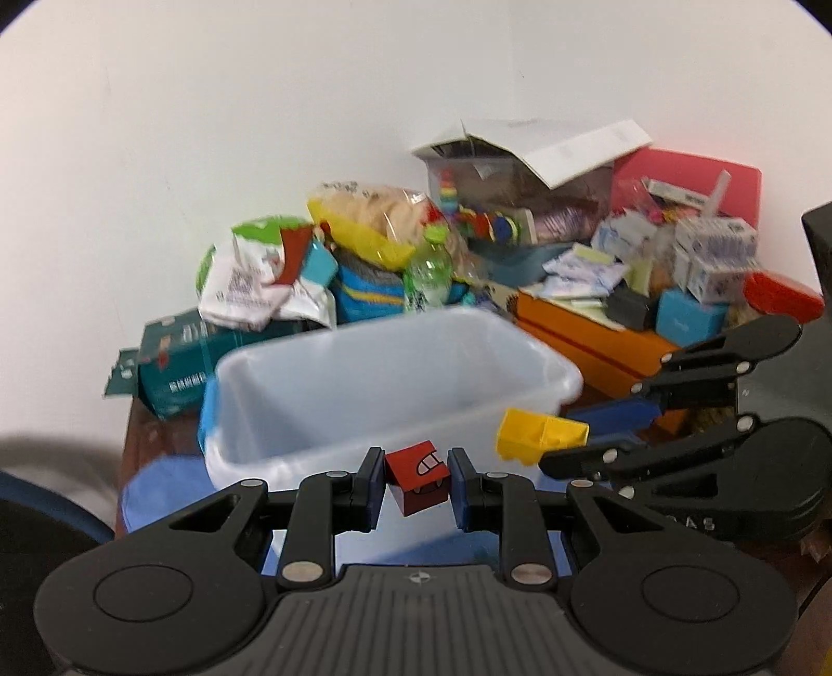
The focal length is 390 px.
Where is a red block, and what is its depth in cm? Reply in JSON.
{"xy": [417, 475], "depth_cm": 13.6}
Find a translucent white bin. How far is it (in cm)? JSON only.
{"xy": [293, 409], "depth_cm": 37.6}
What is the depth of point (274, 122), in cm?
56.0
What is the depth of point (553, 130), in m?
0.559
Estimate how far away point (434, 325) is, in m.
0.400
